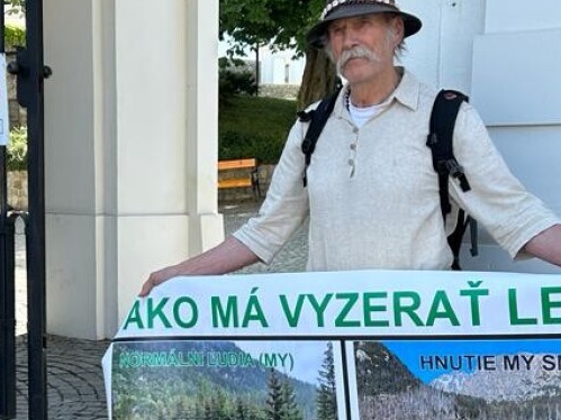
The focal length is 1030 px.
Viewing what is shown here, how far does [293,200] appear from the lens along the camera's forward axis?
3240 millimetres

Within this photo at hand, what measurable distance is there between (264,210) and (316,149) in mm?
290

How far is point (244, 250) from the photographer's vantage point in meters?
3.26

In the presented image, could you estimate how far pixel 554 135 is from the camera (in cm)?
324

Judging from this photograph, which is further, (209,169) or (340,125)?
(209,169)

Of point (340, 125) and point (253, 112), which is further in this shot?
point (253, 112)

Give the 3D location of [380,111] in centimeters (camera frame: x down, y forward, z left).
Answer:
(-28, 298, -29)

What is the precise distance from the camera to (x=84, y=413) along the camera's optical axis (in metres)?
6.01

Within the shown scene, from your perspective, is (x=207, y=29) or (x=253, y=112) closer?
(x=207, y=29)

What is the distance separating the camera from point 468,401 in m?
2.77

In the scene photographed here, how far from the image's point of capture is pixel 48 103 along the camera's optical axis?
8.38m

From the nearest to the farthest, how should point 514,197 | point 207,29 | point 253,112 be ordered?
point 514,197 → point 207,29 → point 253,112

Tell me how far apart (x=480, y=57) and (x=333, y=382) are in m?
1.19

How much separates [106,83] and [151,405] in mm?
5287

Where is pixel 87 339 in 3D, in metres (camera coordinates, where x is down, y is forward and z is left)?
(1.04, 8.17, 1.56)

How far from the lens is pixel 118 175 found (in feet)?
26.3

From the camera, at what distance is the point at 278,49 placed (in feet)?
83.5

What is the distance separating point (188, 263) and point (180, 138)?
5343 millimetres

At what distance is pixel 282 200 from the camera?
128 inches

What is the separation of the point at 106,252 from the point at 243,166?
15829mm

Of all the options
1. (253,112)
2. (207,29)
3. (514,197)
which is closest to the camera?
(514,197)

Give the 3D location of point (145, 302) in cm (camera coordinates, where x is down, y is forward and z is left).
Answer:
(29, 313, 41)

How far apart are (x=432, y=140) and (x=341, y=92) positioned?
37cm
